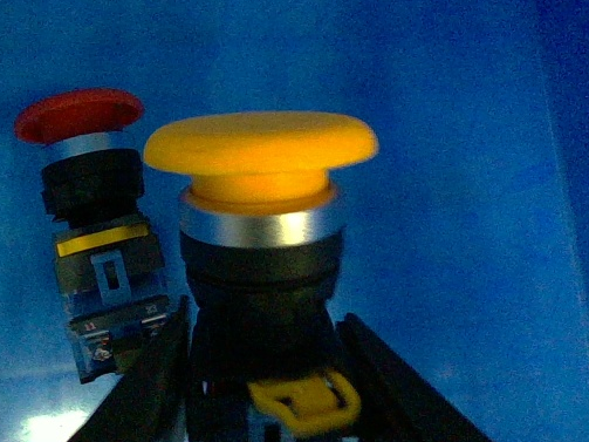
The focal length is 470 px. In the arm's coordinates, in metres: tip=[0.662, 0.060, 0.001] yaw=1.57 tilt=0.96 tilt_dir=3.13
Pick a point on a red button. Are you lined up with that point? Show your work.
Red button: pixel (90, 188)
Going straight down, the gripper lands at: (261, 328)
Gap right in the picture ≈ -0.047 m
Gap up in the picture ≈ 0.046 m
Picture right, in the arm's axes = (cos(yaw), sin(yaw)) = (cos(1.57), sin(1.57)) = (0.001, 1.000)
Picture up, in the arm's axes = (-sin(yaw), cos(yaw)) = (-1.000, 0.001)
Move = gap right * picture right + gap up * picture up = -0.047 * (0.001, 1.000) + 0.046 * (-1.000, 0.001) = (-0.046, -0.047) m
Goal = tip + move = (0.662, 0.060) + (-0.046, -0.047) = (0.616, 0.013) m
Length of the move = sqrt((-0.046)^2 + (-0.047)^2) = 0.066 m
Lined up (within 0.02 m)? 0.066 >= 0.02, so no
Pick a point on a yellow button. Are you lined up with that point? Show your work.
Yellow button: pixel (260, 206)
Going straight down, the gripper lands at: (261, 328)
Gap right in the picture ≈ -0.003 m
Gap up in the picture ≈ 0.014 m
Picture right, in the arm's axes = (cos(yaw), sin(yaw)) = (cos(1.57), sin(1.57)) = (0.001, 1.000)
Picture up, in the arm's axes = (-sin(yaw), cos(yaw)) = (-1.000, 0.001)
Move = gap right * picture right + gap up * picture up = -0.003 * (0.001, 1.000) + 0.014 * (-1.000, 0.001) = (-0.014, -0.003) m
Goal = tip + move = (0.662, 0.060) + (-0.014, -0.003) = (0.648, 0.057) m
Length of the move = sqrt((-0.014)^2 + (-0.003)^2) = 0.014 m
Lined up (within 0.02 m)? 0.014 < 0.02, so yes
